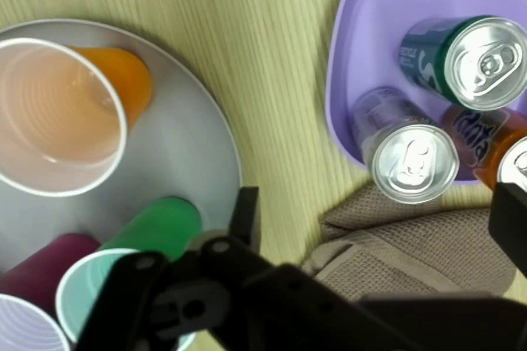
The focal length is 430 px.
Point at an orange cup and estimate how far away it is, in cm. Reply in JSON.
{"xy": [52, 98], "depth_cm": 30.9}
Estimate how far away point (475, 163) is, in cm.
31.3
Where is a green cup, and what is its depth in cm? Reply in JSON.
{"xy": [162, 230], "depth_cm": 32.1}
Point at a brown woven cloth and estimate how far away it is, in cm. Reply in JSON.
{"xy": [399, 247], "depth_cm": 38.4}
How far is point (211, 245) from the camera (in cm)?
11.6
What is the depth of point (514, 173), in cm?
28.7
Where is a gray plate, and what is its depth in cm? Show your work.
Location: (180, 161)
Opposite edges: (52, 20), (97, 239)
Apparent span = √((97 − 52)² + (239 − 20)²) = 224 px
Real span ≈ 19.3 cm
Distance from the camera = focal length × real span / apparent span = 430 × 19.3 / 224 = 37.0 cm
